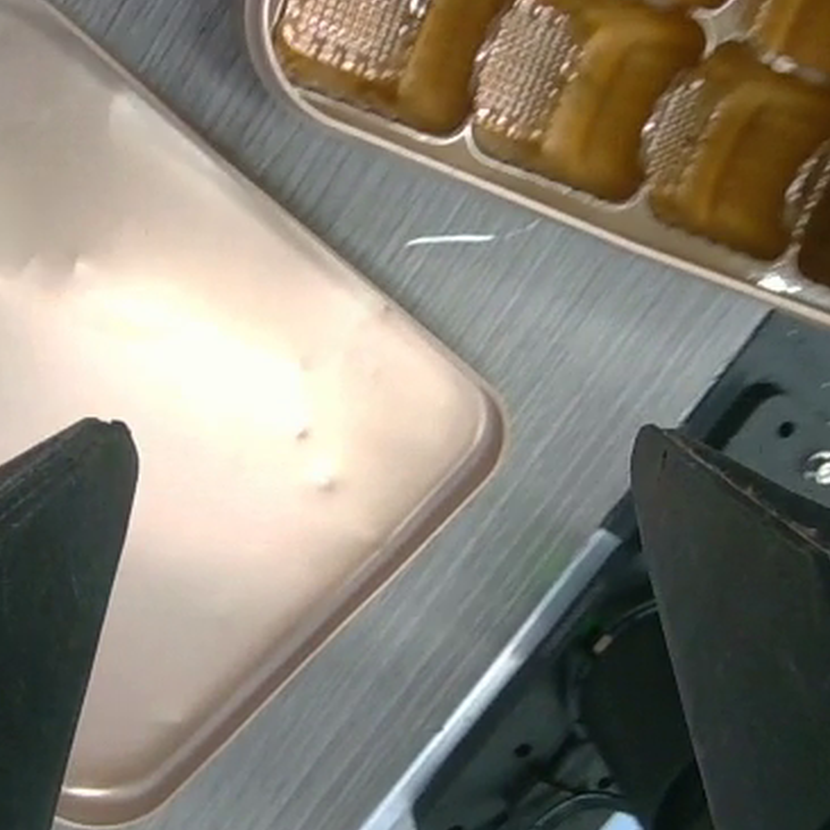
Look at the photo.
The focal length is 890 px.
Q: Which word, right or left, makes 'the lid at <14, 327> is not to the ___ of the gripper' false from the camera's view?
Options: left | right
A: left
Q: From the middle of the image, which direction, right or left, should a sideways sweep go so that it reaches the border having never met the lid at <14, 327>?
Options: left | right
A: right
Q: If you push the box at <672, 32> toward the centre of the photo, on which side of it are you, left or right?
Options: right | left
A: right
